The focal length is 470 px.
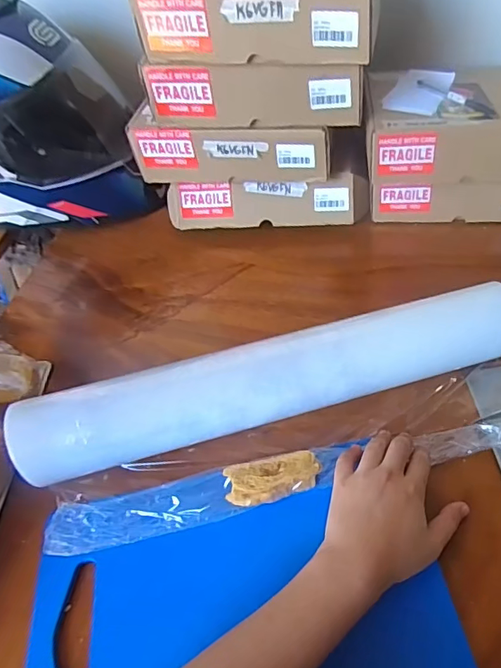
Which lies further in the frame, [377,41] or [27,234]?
[27,234]

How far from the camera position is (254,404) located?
0.449 m

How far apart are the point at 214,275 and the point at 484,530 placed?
489 millimetres

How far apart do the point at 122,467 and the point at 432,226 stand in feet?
1.802

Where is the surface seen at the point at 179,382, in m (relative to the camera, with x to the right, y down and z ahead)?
(-0.060, 0.050, 0.453)

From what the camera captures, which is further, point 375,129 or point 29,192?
point 29,192

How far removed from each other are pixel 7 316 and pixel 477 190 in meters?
0.654

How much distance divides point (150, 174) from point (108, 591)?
0.548 meters

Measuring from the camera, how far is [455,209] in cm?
69.1

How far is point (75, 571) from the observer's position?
1.380 ft

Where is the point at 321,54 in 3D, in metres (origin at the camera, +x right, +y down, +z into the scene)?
(0.089, -0.306, 0.574)

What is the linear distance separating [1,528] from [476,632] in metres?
0.435

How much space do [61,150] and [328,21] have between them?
1.304 feet

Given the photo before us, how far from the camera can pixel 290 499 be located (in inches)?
16.53

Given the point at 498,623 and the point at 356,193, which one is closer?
the point at 498,623

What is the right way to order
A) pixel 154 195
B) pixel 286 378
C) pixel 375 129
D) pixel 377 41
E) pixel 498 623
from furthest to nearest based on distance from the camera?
pixel 154 195 > pixel 377 41 > pixel 375 129 > pixel 286 378 > pixel 498 623

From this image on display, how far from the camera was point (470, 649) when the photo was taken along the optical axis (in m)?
0.306

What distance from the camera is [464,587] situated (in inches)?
13.28

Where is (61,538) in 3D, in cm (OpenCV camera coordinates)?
(-15.6, 17.9, 41.7)

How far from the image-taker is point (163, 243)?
759 mm

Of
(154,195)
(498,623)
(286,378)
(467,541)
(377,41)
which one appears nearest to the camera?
(498,623)

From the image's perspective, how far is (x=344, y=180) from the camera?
27.40 inches

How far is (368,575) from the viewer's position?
31.2 centimetres
